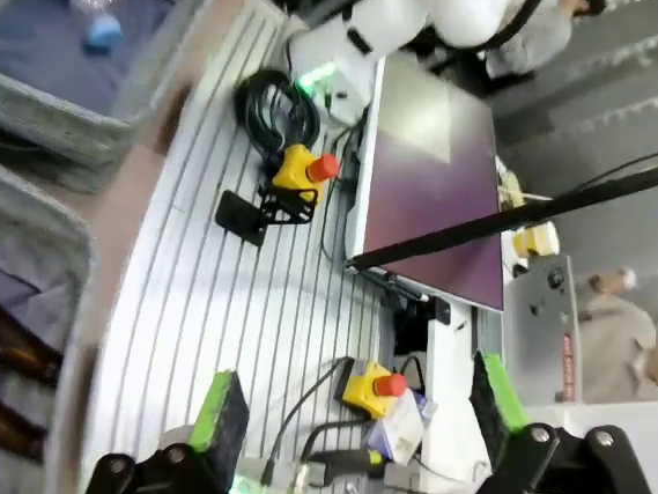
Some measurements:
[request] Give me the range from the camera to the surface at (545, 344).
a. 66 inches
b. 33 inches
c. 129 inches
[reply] b. 33 inches
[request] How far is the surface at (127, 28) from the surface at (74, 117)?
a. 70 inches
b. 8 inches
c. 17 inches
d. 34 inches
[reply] b. 8 inches
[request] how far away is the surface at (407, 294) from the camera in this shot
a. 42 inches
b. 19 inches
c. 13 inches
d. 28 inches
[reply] d. 28 inches
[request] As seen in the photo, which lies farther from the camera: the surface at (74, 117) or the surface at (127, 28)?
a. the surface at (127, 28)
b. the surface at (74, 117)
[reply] a. the surface at (127, 28)
